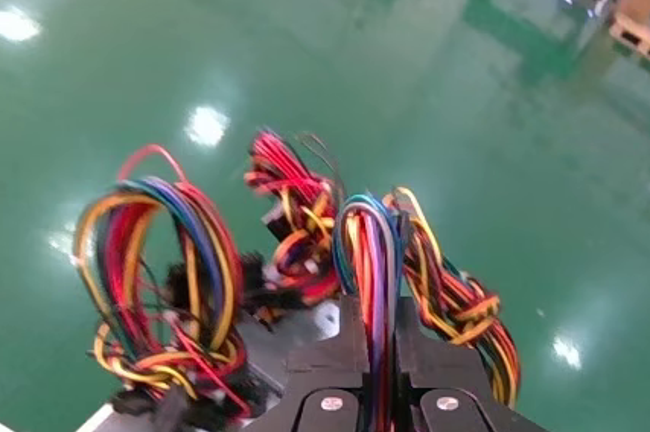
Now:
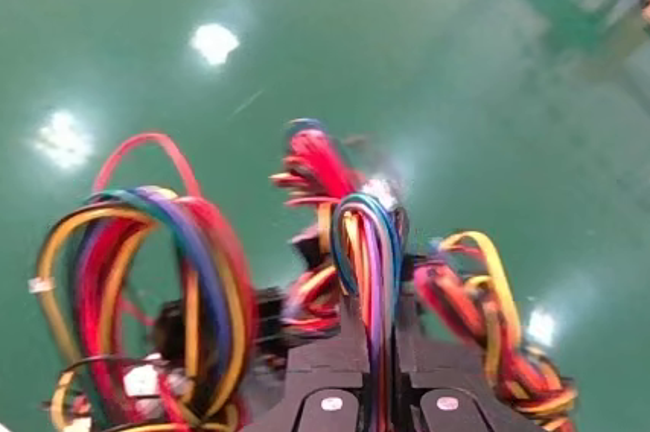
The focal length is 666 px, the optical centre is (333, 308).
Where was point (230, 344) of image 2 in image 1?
[223, 292]
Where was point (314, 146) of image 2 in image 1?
[273, 145]
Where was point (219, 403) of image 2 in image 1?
[220, 339]
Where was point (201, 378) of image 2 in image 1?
[203, 319]
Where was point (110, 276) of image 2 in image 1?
[128, 251]
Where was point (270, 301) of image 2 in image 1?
[251, 262]
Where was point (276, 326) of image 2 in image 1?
[258, 282]
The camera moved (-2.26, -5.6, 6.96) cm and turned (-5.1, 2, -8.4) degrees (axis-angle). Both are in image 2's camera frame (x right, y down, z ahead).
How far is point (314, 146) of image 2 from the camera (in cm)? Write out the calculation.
Match in image 1: (273, 145)
Lens distortion: small
With the camera's turn undone = (273, 145) rotated by (5.1, -2, 8.4) degrees = (277, 71)
Shift in y = 71 − 146 = -75 px
Pixels from centre = 71 − 308 = -237 px
Depth = (focal length × move down − pixels from centre × move ahead) ÷ shift = (666 × (-5.6) − (-237) × 6.96) ÷ (-75) = (-3729.6 − (-1649.52)) ÷ (-75) = -2080.08 ÷ (-75) = 27.7 cm
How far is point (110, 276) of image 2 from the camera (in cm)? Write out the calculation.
Match in image 1: (128, 251)
Lens distortion: small
With the camera's turn undone = (128, 251) rotated by (5.1, -2, 8.4) degrees = (115, 158)
Shift in y = 158 − 276 = -118 px
Pixels from centre = 158 − 308 = -150 px
Depth = (focal length × move down − pixels from centre × move ahead) ÷ shift = (666 × (-5.6) − (-150) × 6.96) ÷ (-118) = (-3729.6 − (-1044)) ÷ (-118) = -2685.6 ÷ (-118) = 22.8 cm
